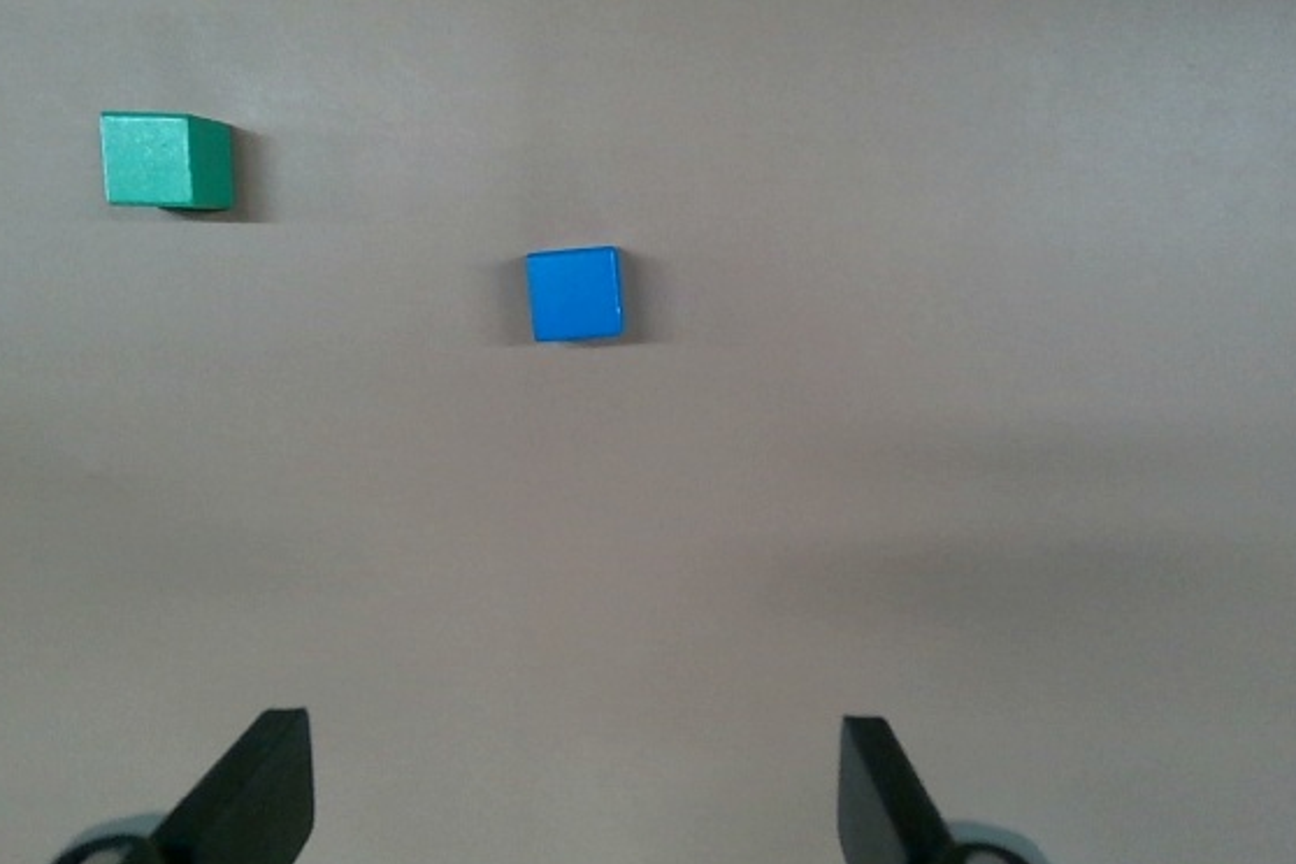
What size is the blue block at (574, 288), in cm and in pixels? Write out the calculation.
Actual size ≈ 5.0 cm
Endpoints: (572, 250), (579, 341)
Apparent size = √((579 - 572)² + (341 - 250)²) = 91 px
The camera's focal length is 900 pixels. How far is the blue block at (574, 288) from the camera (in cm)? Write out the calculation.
Depth = focal length × actual size / apparent size = 900 × 5.0 / 91 = 49.5 cm
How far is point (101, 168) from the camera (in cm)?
53.9
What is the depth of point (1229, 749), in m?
0.604
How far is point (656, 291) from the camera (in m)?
0.551
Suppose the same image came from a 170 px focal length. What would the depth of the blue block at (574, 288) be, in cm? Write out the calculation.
Depth = focal length × actual size / apparent size = 170 × 5.0 / 91 = 9.3 cm
